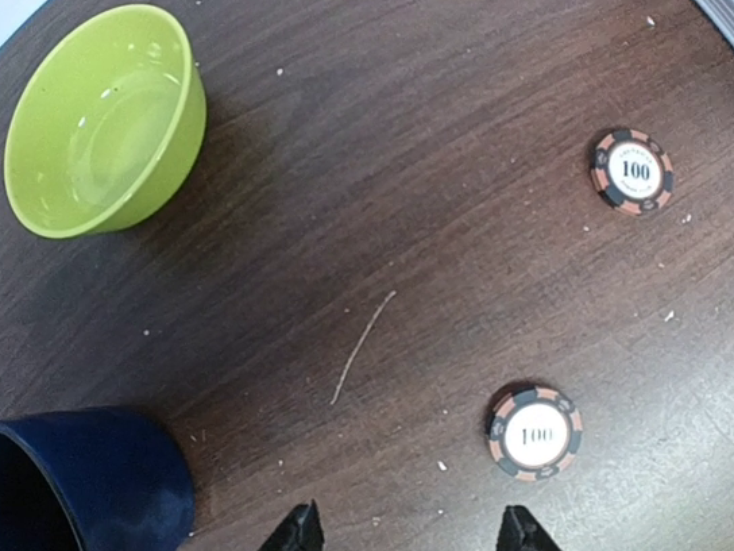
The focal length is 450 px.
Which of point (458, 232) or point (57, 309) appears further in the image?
point (57, 309)

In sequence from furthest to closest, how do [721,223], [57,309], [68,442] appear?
[57,309], [721,223], [68,442]

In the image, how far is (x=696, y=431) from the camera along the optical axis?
6.39 inches

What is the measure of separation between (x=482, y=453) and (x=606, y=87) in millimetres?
181

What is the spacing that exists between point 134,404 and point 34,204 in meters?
0.110

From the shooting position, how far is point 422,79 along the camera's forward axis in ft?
0.657

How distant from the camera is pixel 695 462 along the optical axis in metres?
0.160

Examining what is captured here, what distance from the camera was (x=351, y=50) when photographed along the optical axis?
0.208 metres

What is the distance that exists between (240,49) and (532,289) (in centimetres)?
19.0

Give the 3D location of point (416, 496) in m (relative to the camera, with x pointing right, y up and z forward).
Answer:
(0.020, -0.095, 0.179)

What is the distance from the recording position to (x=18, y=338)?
0.220 meters

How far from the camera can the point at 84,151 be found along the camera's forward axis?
0.208 metres

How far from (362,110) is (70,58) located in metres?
0.155

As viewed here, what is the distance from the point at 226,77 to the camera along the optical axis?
216mm

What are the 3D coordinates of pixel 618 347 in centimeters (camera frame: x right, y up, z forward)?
(10.8, -3.1, 17.4)

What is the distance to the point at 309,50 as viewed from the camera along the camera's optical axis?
0.211 m

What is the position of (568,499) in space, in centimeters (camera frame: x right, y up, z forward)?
(8.7, -9.8, 16.9)

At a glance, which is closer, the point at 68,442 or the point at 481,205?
the point at 68,442

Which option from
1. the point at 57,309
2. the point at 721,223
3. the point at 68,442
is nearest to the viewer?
the point at 68,442

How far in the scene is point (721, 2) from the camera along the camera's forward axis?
0.165 meters

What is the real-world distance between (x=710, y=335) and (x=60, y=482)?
0.879 ft

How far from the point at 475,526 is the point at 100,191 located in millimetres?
244

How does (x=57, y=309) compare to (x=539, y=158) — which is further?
(x=57, y=309)
